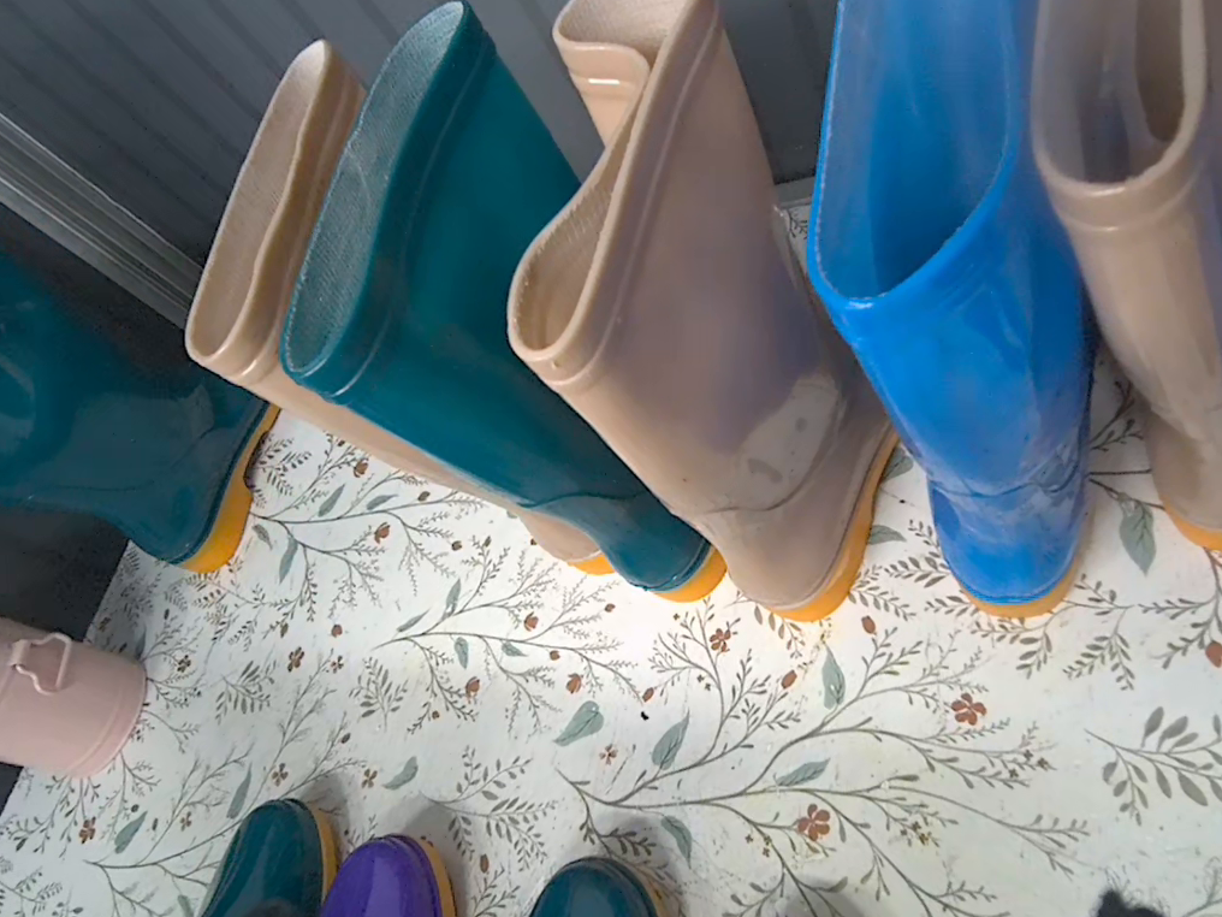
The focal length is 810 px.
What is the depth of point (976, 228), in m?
0.17
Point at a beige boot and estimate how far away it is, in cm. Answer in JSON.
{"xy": [663, 313], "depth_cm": 24.9}
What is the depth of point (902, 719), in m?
0.40
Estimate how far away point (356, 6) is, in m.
0.56
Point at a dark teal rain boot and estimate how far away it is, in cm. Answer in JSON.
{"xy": [61, 419], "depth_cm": 57.5}
